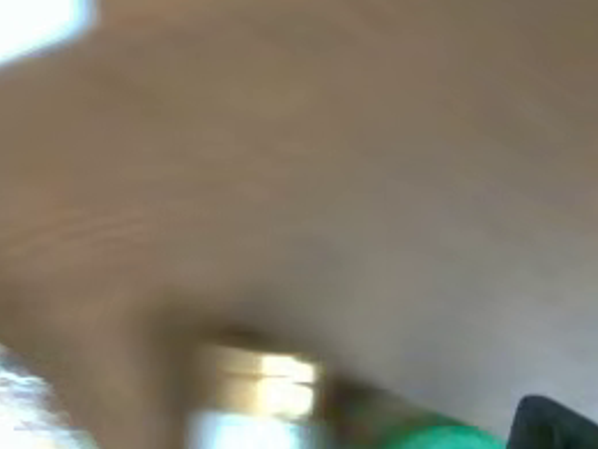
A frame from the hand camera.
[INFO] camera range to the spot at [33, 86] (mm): 366
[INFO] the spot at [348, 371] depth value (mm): 390
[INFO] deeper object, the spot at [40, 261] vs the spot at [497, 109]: spot at [497, 109]
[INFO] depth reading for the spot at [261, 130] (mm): 393
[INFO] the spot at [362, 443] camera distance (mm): 343
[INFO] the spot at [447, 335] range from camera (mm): 405
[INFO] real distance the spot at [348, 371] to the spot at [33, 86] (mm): 216
